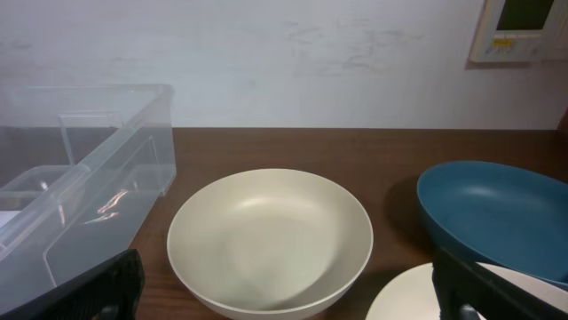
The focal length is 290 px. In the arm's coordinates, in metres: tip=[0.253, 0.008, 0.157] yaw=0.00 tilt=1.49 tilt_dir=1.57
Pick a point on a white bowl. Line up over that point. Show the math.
White bowl: at (271, 234)
Spot straight below the gripper: below the picture
Gap right in the picture ≈ -0.015 m
Gap up in the picture ≈ 0.193 m
Picture right, in the arm's axes = (cos(yaw), sin(yaw)) = (cos(0.00), sin(0.00)) = (1.000, 0.000)
Picture up, in the arm's axes = (-sin(yaw), cos(yaw)) = (0.000, 1.000)
Move = gap right × picture right + gap up × picture up = -0.015 × (1.000, 0.000) + 0.193 × (0.000, 1.000) = (-0.015, 0.193) m
New position = tip + move = (0.253, 0.008) + (-0.015, 0.193) = (0.238, 0.201) m
Distance to move = √((-0.015)² + 0.193²) = 0.194 m
Lined up before moving (within 0.02 m)? 0.194 ≥ 0.02, so no
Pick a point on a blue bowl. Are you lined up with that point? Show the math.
Blue bowl: at (495, 204)
Spot straight below the gripper: below the picture
Gap right in the picture ≈ 0.286 m
Gap up in the picture ≈ 0.242 m
Picture right, in the arm's axes = (cos(yaw), sin(yaw)) = (cos(0.00), sin(0.00)) = (1.000, 0.000)
Picture up, in the arm's axes = (-sin(yaw), cos(yaw)) = (0.000, 1.000)
Move = gap right × picture right + gap up × picture up = 0.286 × (1.000, 0.000) + 0.242 × (0.000, 1.000) = (0.286, 0.242) m
New position = tip + move = (0.253, 0.008) + (0.286, 0.242) = (0.539, 0.250) m
Distance to move = √(0.286² + 0.242²) = 0.375 m
Lined up (within 0.02 m)? 0.375 ≥ 0.02, so no
